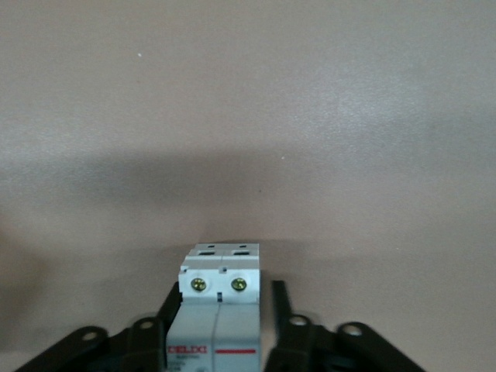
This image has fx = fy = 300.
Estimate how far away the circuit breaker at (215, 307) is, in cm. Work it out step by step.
True size ~ 3.5 cm
Endpoints: (179, 307), (259, 307)
Size in the image = 259 - 179 = 80 px
Depth = focal length * true size / size in the image = 300 * 3.5 / 80 = 13.1 cm
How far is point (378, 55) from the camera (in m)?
0.16
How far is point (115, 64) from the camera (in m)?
0.16
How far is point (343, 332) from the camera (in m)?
0.11
